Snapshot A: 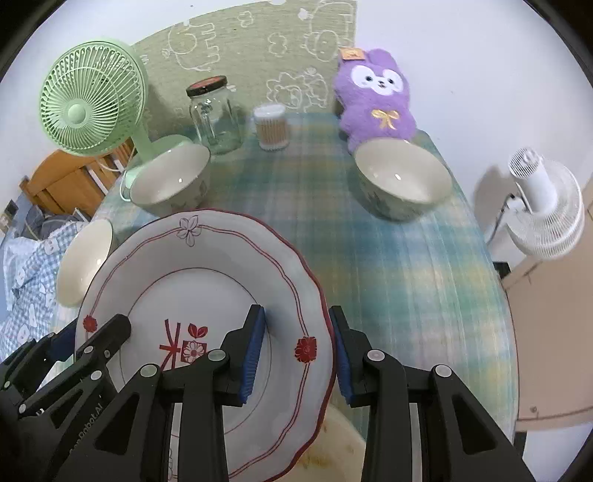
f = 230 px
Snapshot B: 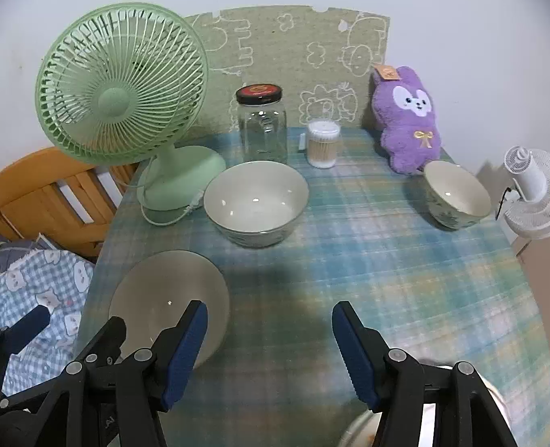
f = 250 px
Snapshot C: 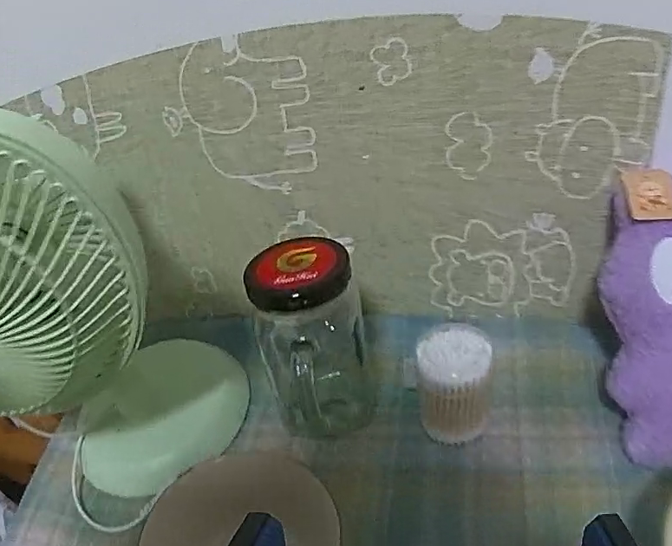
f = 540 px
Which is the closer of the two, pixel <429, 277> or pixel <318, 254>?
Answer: pixel <318, 254>
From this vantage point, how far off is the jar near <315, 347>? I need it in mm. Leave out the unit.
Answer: 342
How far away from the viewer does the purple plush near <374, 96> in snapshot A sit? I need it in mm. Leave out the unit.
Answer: 279
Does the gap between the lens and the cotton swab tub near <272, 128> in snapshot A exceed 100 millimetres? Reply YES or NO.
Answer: YES
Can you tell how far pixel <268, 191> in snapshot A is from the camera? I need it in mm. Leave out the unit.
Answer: 313
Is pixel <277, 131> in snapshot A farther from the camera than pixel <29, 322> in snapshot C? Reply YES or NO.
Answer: YES
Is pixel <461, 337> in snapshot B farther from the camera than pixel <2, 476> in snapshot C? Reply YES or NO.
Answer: NO
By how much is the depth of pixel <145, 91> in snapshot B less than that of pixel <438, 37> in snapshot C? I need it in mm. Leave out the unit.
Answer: 142
